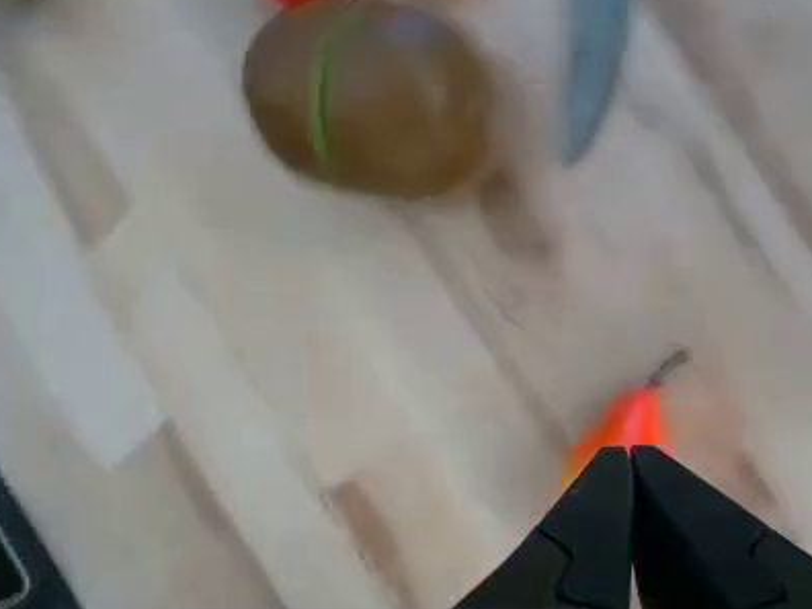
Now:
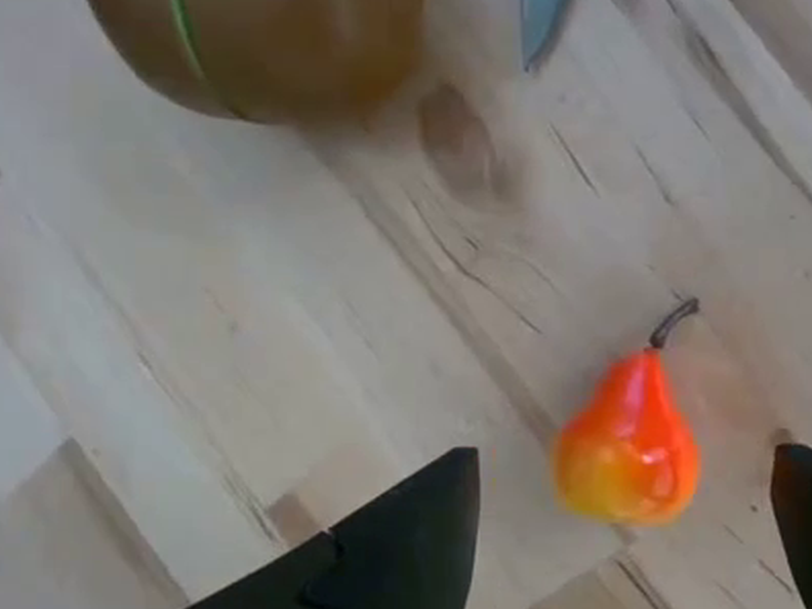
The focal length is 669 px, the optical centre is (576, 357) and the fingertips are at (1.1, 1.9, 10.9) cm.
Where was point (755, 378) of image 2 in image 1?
[727, 415]
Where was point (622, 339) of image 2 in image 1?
[627, 376]
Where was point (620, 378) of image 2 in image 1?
[624, 409]
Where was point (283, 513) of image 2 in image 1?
[345, 496]
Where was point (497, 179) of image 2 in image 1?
[539, 248]
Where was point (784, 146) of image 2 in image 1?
[760, 239]
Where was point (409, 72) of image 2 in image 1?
[475, 165]
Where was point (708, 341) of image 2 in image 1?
[694, 383]
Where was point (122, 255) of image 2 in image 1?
[226, 279]
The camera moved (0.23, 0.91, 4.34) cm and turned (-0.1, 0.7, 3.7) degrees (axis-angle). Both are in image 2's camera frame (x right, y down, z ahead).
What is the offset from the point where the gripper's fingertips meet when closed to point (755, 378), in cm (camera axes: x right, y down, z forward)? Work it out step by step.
Same point in image 1: (727, 415)
Lens distortion: small
Corrected for the turn = (727, 415) rotated by (0.1, -0.7, -3.7) degrees = (722, 404)
Disparity in x = 722 - 755 = -33 px
Pixels from centre = 722 - 576 = 146 px
Depth = (focal length * move right - pixels from centre * move ahead) / disparity = (669 * 0.23 - 146 * 4.34) / (-33) = (153.87 - 633.64) / (-33) = -479.77 / (-33) = 14.5 cm
Right of the camera = (x - centre x) * depth / focal length = (755 - 576) * 14.5 / 669 = 3.9 cm
Down from the camera = (y - centre y) * depth / focal length = (378 - 357) * 14.5 / 669 = 0.5 cm
From the fingertips = (right, down, depth) - fingertips = (3.9, 0.5, 14.5) - (1.1, 1.9, 10.9) = (2.8, -1.4, 3.6) cm
Between the fingers? no
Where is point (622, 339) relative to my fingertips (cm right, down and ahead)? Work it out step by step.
Same point in image 1: (627, 376)
Lens distortion: small
Corrected for the turn = (627, 376) rotated by (0.1, -0.7, -3.7) degrees = (620, 372)
Disparity in y = 372 - 339 = 33 px
Pixels from centre = 372 - 357 = 15 px
Depth = (focal length * move down - pixels from centre * move ahead) / disparity = (669 * 0.91 - 15 * 4.34) / 33 = (608.79 - 65.1) / 33 = 543.69 / 33 = 16.5 cm
Right of the camera = (x - centre x) * depth / focal length = (622 - 576) * 16.5 / 669 = 1.1 cm
Down from the camera = (y - centre y) * depth / focal length = (339 - 357) * 16.5 / 669 = -0.4 cm
From the fingertips = (right, down, depth) - fingertips = (1.1, -0.4, 16.5) - (1.1, 1.9, 10.9) = (0.0, -2.3, 5.6) cm
Between the fingers? no
